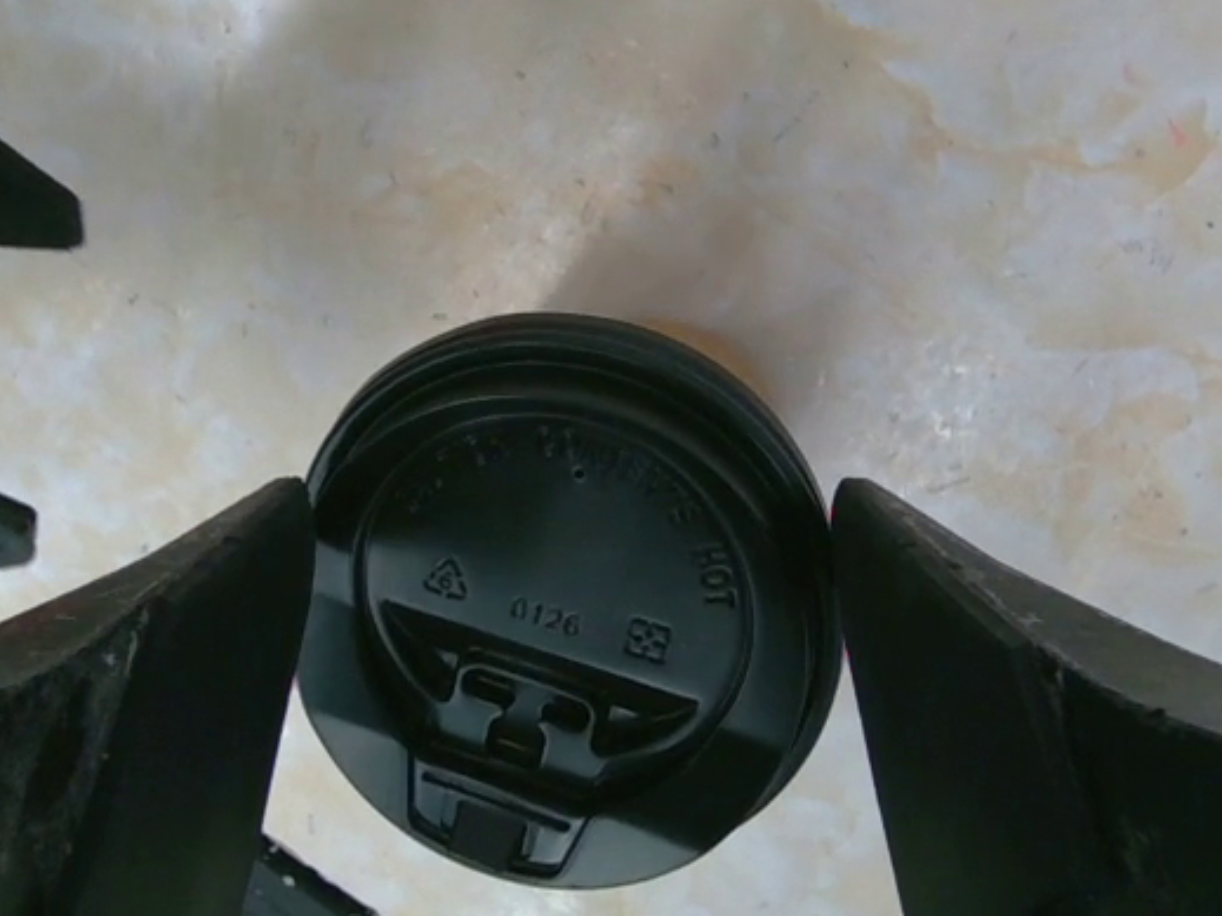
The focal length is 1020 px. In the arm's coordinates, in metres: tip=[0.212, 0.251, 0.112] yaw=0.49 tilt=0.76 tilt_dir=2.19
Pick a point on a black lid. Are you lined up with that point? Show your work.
Black lid: at (575, 646)
Where the gripper would land if lowered vertically: (574, 498)
Gap right in the image ≈ 0.001 m
Gap up in the image ≈ -0.021 m
Image right, in the arm's axes = (cos(yaw), sin(yaw)) = (cos(0.49), sin(0.49)) = (0.882, 0.471)
Image up, in the arm's axes = (-sin(yaw), cos(yaw)) = (-0.471, 0.882)
Move = gap right × image right + gap up × image up = 0.001 × (0.882, 0.471) + (-0.021) × (-0.471, 0.882) = (0.011, -0.018) m
New position = tip + move = (0.212, 0.251) + (0.011, -0.018) = (0.223, 0.233) m
Distance to move = √(0.011² + (-0.018)²) = 0.021 m
Lined up (within 0.02 m)? 0.021 ≥ 0.02, so no
